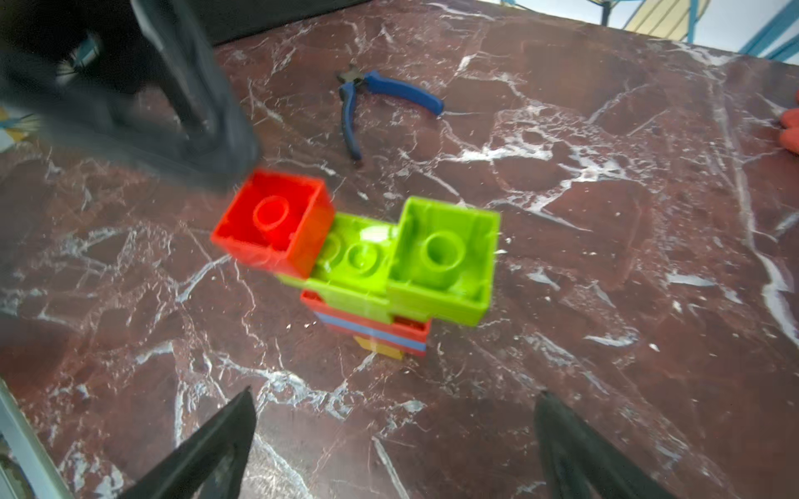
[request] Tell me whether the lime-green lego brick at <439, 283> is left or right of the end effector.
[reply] right
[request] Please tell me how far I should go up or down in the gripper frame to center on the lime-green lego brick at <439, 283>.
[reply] up 0.038 m
